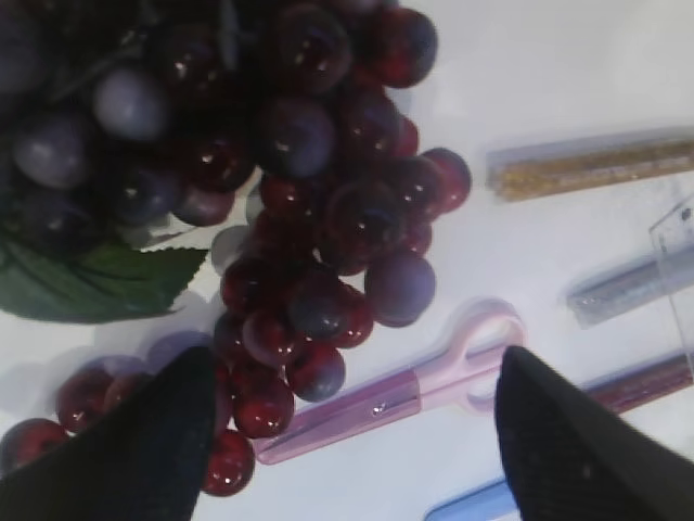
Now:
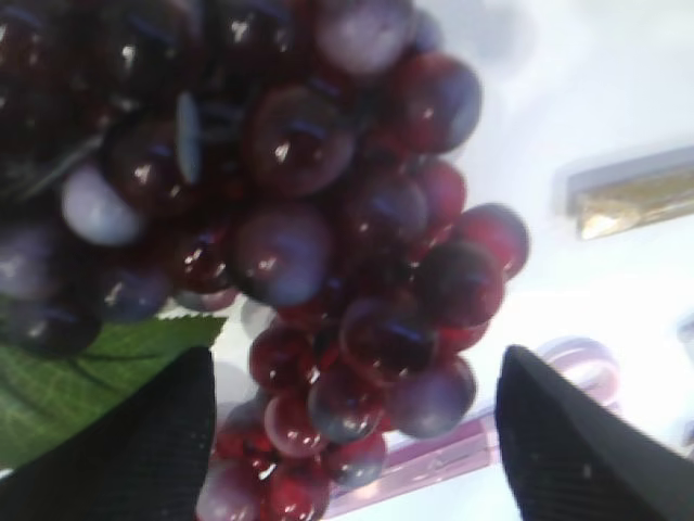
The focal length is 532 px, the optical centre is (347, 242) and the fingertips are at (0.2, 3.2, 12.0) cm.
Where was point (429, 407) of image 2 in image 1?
[403, 288]
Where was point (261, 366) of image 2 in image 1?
[233, 292]
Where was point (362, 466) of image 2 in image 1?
[325, 377]
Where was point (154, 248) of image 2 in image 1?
[171, 150]
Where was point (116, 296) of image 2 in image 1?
[137, 188]
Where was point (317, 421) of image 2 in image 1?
[296, 320]
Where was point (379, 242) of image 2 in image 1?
[367, 145]
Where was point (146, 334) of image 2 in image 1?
[133, 263]
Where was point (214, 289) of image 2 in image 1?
[221, 189]
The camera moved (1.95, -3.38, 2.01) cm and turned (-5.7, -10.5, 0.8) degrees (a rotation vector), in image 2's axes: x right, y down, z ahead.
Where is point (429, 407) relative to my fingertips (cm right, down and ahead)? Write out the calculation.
In image 1: (403, 288)
Lens distortion: small
Corrected for the turn = (403, 288) rotated by (5.7, 10.5, -0.8) degrees = (505, 234)
Parallax in y = 234 − 407 = -173 px
Pixels from centre = 234 − 242 = -8 px
Depth = (focal length × move down − pixels from centre × move ahead) / parallax = (532 × (-3.38) − (-8) × 2.01) / (-173) = (-1798.16 − (-16.08)) / (-173) = -1782.08 / (-173) = 10.3 cm
Right of the camera = (x − centre x) × depth / focal length = (429 − 347) × 10.3 / 532 = 1.6 cm
Down from the camera = (y − centre y) × depth / focal length = (407 − 242) × 10.3 / 532 = 3.2 cm
From the fingertips = (right, down, depth) − fingertips = (1.6, 3.2, 10.3) − (0.2, 3.2, 12.0) = (1.4, 0.0, -1.7) cm
Is that point where the fingertips would close? yes
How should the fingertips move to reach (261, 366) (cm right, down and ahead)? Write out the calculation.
In image 1: (233, 292)
Lens distortion: small
Corrected for the turn = (233, 292) rotated by (5.7, 10.5, -0.8) degrees = (333, 239)
Parallax in y = 239 − 366 = -127 px
Pixels from centre = 239 − 242 = -3 px
Depth = (focal length × move down − pixels from centre × move ahead) / parallax = (532 × (-3.38) − (-3) × 2.01) / (-127) = (-1798.16 − (-6.03)) / (-127) = -1792.13 / (-127) = 14.1 cm
Right of the camera = (x − centre x) × depth / focal length = (261 − 347) × 14.1 / 532 = -2.3 cm
Down from the camera = (y − centre y) × depth / focal length = (366 − 242) × 14.1 / 532 = 3.3 cm
From the fingertips = (right, down, depth) − fingertips = (-2.3, 3.3, 14.1) − (0.2, 3.2, 12.0) = (-2.5, 0.1, 2.1) cm
Is that point where the fingertips would close? no
